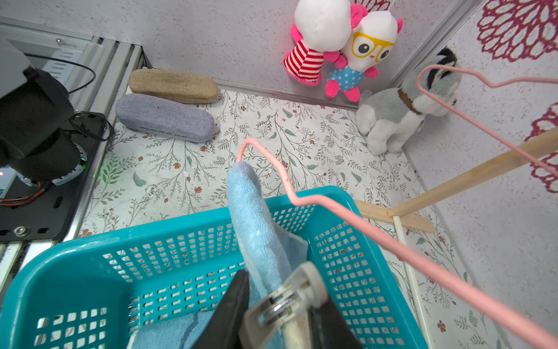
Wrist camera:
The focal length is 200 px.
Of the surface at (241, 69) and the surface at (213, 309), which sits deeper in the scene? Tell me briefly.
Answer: I'd go with the surface at (241, 69).
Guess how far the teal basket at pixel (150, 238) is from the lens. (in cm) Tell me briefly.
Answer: It's about 19.4 centimetres away.
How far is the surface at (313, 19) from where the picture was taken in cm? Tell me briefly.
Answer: 39.2 centimetres, roughly.
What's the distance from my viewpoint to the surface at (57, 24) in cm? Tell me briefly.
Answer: Estimated at 41.0 centimetres.
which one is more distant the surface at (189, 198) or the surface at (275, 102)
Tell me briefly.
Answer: That would be the surface at (275, 102).
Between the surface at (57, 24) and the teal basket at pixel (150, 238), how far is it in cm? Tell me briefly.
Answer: 53.1 centimetres
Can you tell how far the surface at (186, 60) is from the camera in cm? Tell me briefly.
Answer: The camera is 50.6 centimetres from the surface at (186, 60).
